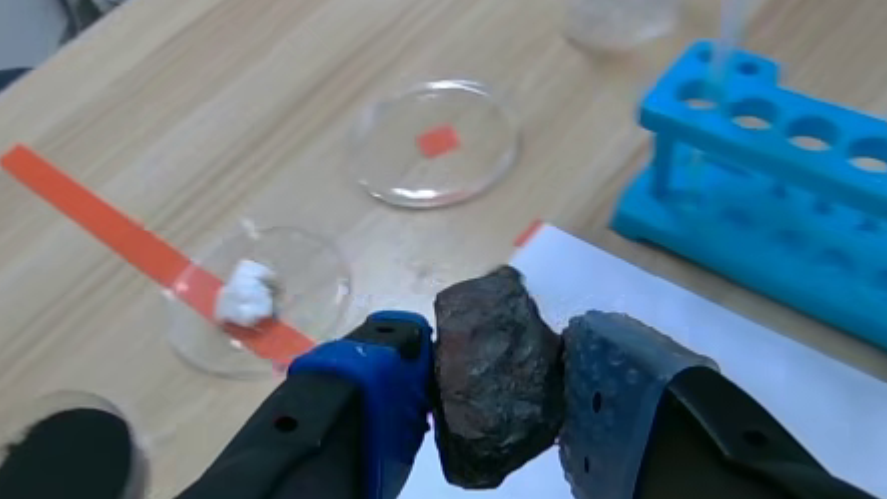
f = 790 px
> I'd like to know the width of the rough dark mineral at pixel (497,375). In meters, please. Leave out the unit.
0.023
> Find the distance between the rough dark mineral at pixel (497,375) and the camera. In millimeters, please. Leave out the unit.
133
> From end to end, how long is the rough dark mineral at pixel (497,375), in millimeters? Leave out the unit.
40
